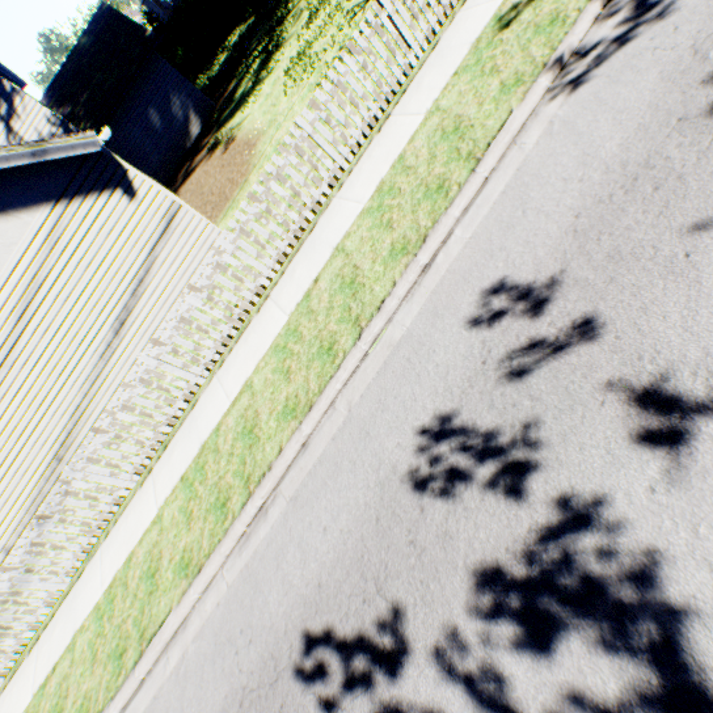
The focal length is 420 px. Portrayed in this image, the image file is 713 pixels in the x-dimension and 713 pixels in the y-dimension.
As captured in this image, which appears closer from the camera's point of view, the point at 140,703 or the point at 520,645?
the point at 520,645

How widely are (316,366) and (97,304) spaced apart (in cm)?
653

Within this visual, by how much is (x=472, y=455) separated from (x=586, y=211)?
2.64 metres

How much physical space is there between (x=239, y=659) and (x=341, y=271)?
509cm

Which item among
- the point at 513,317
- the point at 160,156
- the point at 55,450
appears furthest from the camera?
the point at 160,156

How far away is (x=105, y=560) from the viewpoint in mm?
8029

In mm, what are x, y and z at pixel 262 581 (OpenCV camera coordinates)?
(-1089, 2649, 5070)

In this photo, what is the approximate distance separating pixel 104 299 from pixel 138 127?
15.6 metres

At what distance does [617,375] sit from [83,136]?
9525 mm

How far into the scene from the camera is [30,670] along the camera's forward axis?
8264mm

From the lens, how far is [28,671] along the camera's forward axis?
27.3 ft

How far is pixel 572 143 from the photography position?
448 centimetres

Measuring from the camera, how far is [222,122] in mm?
18977

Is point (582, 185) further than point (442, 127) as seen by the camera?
No

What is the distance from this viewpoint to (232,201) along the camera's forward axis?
41.3 feet

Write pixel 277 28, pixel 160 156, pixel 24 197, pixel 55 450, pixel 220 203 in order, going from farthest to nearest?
1. pixel 160 156
2. pixel 277 28
3. pixel 220 203
4. pixel 55 450
5. pixel 24 197

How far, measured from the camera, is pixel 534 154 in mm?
4824

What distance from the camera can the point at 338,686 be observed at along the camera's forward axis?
3.82 metres

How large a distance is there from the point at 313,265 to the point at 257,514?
401 cm

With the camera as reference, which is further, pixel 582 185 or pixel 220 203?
pixel 220 203

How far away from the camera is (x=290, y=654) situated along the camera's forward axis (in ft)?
14.3

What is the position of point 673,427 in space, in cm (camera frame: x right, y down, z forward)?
(221, 50, 281)

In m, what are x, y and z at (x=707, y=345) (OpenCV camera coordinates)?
(2.51, -0.08, 2.86)
